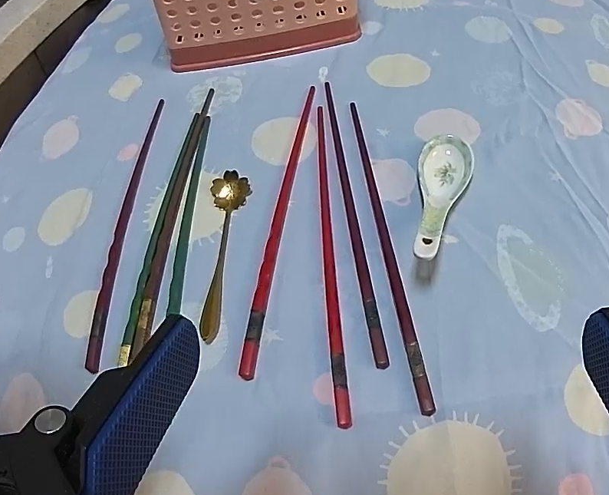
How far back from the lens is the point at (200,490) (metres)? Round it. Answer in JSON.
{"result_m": 0.22}
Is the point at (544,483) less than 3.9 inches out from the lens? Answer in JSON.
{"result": false}
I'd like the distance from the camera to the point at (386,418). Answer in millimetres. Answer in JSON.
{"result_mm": 228}
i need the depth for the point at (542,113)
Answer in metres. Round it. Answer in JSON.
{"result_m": 0.32}
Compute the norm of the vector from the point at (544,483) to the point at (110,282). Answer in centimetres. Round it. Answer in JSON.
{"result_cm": 28}
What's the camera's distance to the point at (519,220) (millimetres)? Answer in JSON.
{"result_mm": 278}
